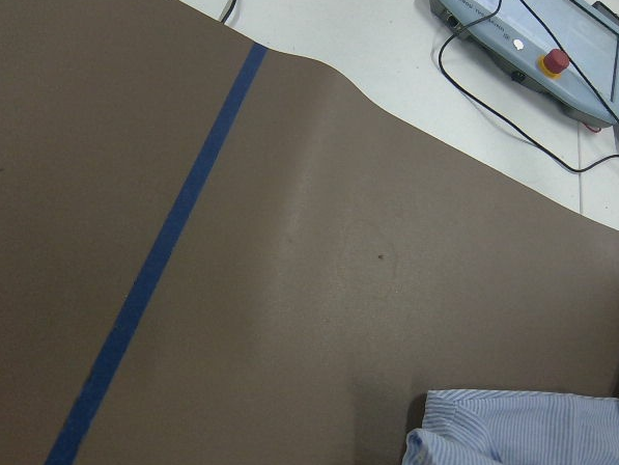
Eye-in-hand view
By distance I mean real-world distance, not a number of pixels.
Distance, pixel <153, 100> to pixel <537, 67>? Approximately 49.8 centimeters
Verify: pixel <153, 100> has smaller depth from the camera than pixel <268, 388>. Reply YES or NO. NO
Tell me the distance from the camera to pixel <188, 89>. Approximately 29.4 centimeters
depth check: pixel <460, 240> vs pixel <220, 305>, which is farther Pixel <460, 240>
What depth does the camera see pixel <537, 67> at? Approximately 59.0 centimeters
What's the depth to pixel <245, 427>? Approximately 22.8 centimeters
Can you estimate how far pixel <460, 240> is from pixel <220, 305>? Approximately 17.4 centimeters
